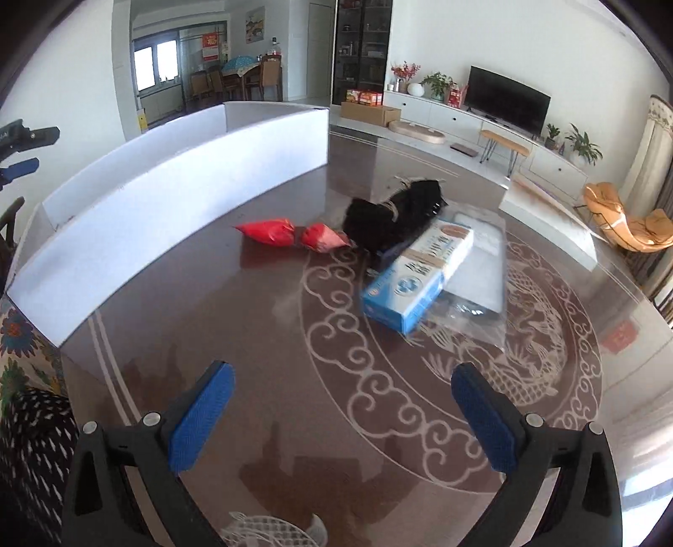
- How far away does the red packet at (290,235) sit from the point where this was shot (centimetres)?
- The depth is 24.1 centimetres.
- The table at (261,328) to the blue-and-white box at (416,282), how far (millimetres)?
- That's roughly 123 millimetres.
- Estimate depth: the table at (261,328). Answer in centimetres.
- Looks like 19.2 centimetres.
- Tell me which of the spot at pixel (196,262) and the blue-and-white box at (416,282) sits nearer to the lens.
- That would be the blue-and-white box at (416,282).
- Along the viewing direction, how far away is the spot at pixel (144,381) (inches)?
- It's roughly 5.9 inches from the lens.
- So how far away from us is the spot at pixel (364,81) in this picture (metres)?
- 2.501 metres.
